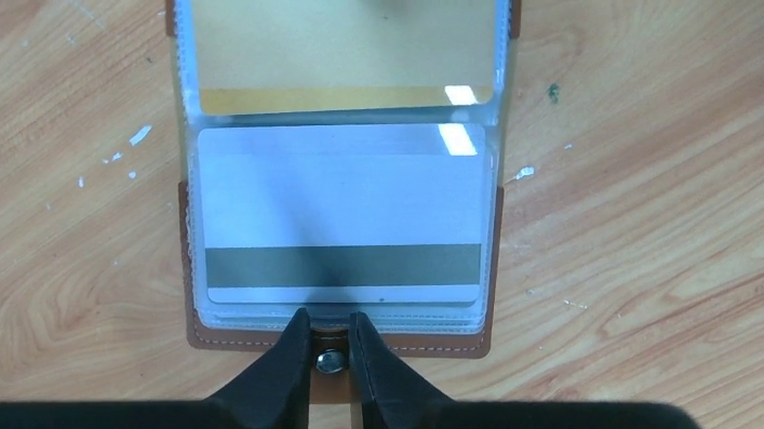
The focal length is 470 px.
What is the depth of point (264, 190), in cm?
14.1
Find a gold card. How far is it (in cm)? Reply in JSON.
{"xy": [347, 49], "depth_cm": 13.4}
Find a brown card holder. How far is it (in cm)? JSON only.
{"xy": [412, 344], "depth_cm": 15.5}
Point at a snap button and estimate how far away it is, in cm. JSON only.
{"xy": [331, 361], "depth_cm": 14.2}
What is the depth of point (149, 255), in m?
0.160
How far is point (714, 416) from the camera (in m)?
0.166
